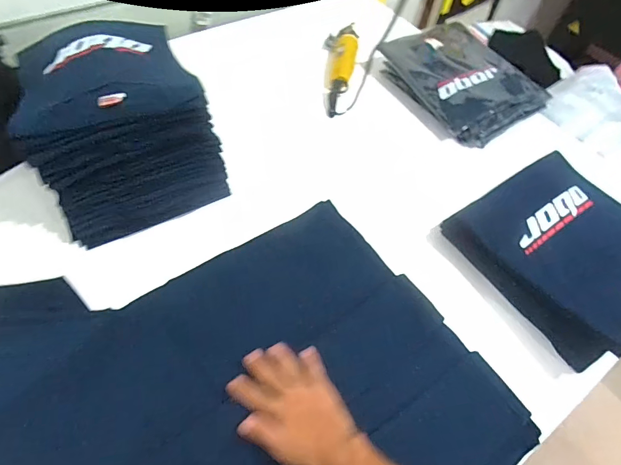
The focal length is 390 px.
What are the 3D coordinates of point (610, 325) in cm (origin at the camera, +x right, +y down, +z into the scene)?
(47.3, 14.6, 61.0)

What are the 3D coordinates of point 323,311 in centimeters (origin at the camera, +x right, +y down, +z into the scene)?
(2.3, 13.6, 66.8)

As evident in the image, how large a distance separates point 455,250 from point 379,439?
14.43 inches

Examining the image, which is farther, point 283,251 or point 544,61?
point 544,61

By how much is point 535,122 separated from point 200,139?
2.789 feet

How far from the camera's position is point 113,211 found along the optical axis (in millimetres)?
685

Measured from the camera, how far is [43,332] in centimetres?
59.8

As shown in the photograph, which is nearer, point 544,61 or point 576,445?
point 544,61

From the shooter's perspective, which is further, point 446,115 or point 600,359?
point 446,115

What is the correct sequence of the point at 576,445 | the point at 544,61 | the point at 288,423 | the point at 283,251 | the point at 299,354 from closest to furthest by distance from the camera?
the point at 288,423
the point at 299,354
the point at 283,251
the point at 544,61
the point at 576,445

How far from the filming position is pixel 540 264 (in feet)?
2.178

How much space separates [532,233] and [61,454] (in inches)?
31.32

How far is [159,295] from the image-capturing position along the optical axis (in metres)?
0.648

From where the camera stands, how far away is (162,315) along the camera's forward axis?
630mm

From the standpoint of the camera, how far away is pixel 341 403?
21.19 inches

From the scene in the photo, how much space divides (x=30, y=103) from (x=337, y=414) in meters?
0.659

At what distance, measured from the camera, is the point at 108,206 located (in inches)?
26.60

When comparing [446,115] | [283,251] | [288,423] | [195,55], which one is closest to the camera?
[288,423]

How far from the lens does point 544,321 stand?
65.9 centimetres

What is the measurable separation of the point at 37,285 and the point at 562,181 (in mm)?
961

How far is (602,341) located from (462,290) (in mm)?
218

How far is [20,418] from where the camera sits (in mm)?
536

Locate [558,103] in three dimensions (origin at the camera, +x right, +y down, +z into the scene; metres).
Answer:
(0.622, -0.325, 0.970)
